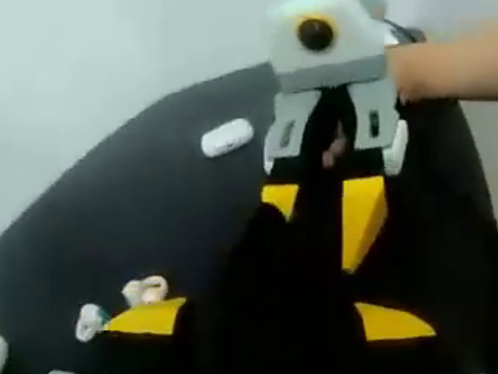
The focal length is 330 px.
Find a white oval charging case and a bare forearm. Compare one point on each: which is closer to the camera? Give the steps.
White oval charging case: pixel (226, 137), depth ≈ 34.7 cm
Bare forearm: pixel (484, 61), depth ≈ 24.1 cm
Depths: 24.1 < 34.7
Answer: bare forearm
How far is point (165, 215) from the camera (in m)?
0.28
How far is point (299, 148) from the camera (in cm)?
19.6
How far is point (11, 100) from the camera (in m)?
0.50
